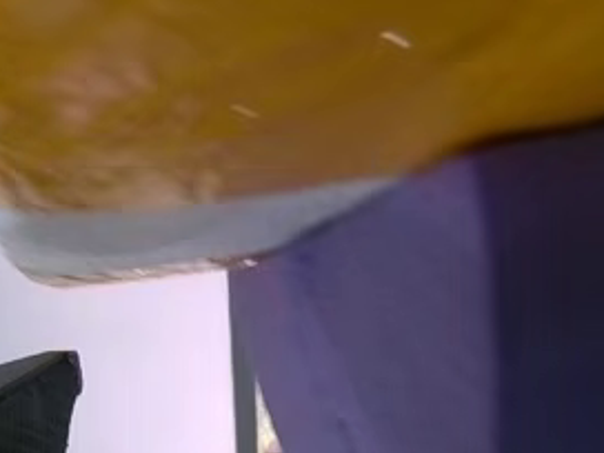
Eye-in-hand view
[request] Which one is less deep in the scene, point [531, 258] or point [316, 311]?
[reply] point [531, 258]
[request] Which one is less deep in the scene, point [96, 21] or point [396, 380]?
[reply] point [96, 21]
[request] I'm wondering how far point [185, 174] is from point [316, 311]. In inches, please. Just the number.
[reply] 1.6
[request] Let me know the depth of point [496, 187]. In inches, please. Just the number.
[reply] 2.6
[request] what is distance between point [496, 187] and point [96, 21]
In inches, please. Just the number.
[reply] 1.2
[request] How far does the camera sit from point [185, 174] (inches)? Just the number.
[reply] 2.6
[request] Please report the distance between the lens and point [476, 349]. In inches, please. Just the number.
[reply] 2.7
